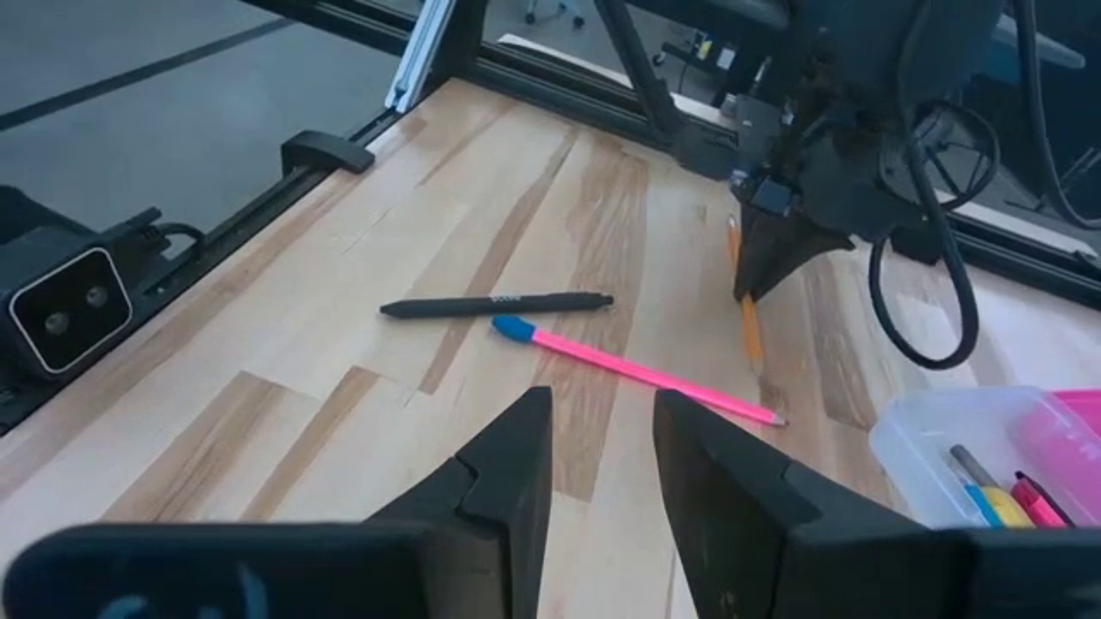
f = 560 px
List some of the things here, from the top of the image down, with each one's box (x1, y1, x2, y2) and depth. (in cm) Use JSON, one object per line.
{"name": "black pen", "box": [380, 292, 614, 320], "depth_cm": 34.8}
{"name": "pink pencil", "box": [492, 316, 788, 426], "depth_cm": 32.0}
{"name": "clear plastic container", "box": [870, 387, 1101, 528], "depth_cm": 35.1}
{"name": "marker", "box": [950, 445, 1034, 528], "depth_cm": 30.0}

